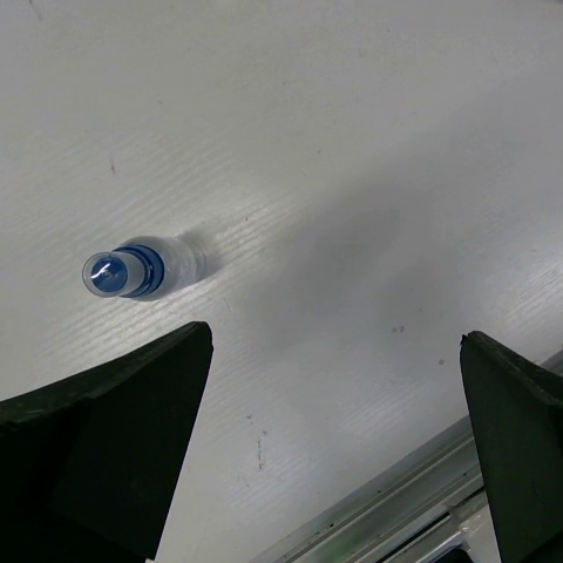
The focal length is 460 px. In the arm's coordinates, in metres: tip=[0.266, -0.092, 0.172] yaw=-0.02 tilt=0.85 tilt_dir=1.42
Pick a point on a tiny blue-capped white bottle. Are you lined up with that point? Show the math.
Tiny blue-capped white bottle: at (147, 269)
Where the gripper would land if lowered vertically: (307, 299)
Gap right in the picture ~ -0.072 m
Gap up in the picture ~ 0.021 m
Picture right, in the arm's axes = (cos(yaw), sin(yaw)) = (cos(-0.02), sin(-0.02)) = (1.000, -0.020)
Picture up, in the arm's axes = (-sin(yaw), cos(yaw)) = (0.020, 1.000)
Move = gap right * picture right + gap up * picture up = -0.072 * (1.000, -0.020) + 0.021 * (0.020, 1.000) = (-0.072, 0.022) m
New position = tip + move = (0.266, -0.092) + (-0.072, 0.022) = (0.194, -0.070) m
Distance to move = sqrt((-0.072)**2 + 0.022**2) = 0.075 m
Lined up (within 0.02 m)? 0.075 >= 0.02, so no
